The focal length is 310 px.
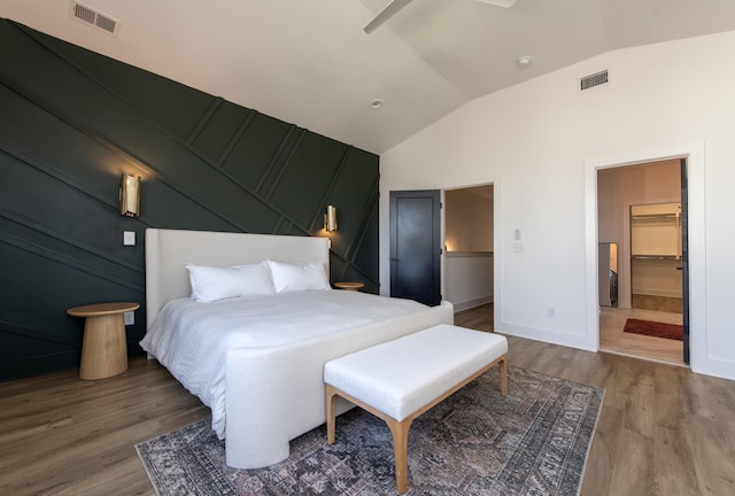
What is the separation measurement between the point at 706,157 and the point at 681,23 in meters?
1.17

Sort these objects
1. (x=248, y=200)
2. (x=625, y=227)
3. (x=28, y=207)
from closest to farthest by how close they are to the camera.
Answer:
1. (x=28, y=207)
2. (x=248, y=200)
3. (x=625, y=227)

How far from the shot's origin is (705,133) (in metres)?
2.72

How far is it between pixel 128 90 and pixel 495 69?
3.82 meters

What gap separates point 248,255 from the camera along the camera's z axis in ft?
11.7

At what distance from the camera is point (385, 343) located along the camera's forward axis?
2004 mm

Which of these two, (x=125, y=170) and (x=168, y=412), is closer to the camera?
(x=168, y=412)

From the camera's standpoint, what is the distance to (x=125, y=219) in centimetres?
285

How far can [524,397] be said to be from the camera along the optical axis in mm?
2215

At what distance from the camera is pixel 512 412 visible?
2.01 m

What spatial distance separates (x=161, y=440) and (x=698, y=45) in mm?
5122

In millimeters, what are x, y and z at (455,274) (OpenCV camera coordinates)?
(1512, 465, 5293)

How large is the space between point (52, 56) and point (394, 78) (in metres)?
3.14

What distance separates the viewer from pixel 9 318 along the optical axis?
2375 millimetres

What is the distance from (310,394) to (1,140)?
9.99 ft

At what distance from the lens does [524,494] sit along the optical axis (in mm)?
1341

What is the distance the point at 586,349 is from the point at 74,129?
5.32m

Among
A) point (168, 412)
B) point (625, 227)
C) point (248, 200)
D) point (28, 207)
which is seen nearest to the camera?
point (168, 412)

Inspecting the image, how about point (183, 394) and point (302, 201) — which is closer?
point (183, 394)

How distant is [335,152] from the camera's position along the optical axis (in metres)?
4.64

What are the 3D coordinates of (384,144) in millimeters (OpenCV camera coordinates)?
(273, -1706, 5047)

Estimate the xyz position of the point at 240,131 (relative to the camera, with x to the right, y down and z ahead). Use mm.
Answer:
(-1473, -1353, 3570)

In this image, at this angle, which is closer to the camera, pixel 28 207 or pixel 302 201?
pixel 28 207
